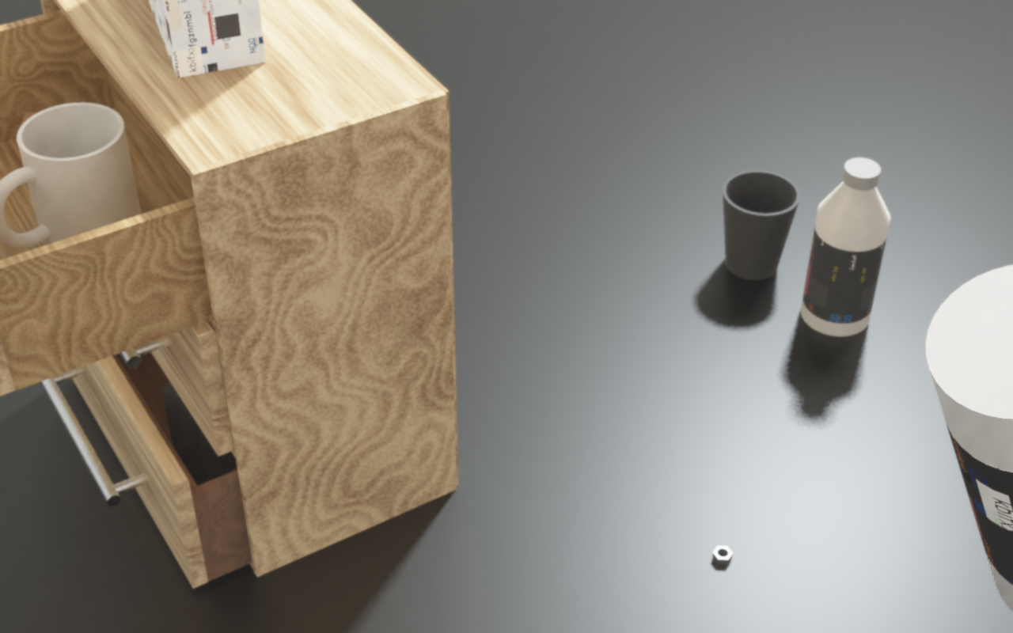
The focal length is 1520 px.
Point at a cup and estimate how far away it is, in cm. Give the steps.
Pixel: (757, 231)
Edge pixels: (761, 170), (761, 278)
Apparent size = 278 − 170 = 108 px
True size ≈ 10.2 cm
Depth = focal length × true size ÷ apparent size = 1520 × 10.2 ÷ 108 = 143.6 cm
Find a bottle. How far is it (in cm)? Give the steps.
Pixel: (846, 253)
Edge pixels: (812, 240), (883, 253)
Apparent size = √((883 − 812)² + (253 − 240)²) = 72 px
True size ≈ 6.1 cm
Depth = focal length × true size ÷ apparent size = 1520 × 6.1 ÷ 72 = 128.8 cm
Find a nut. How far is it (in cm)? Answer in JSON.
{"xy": [723, 551], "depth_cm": 117.3}
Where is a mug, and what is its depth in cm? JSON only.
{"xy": [75, 180], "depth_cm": 99.8}
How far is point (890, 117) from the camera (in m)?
1.645
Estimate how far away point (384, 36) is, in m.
1.040
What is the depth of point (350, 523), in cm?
117.9
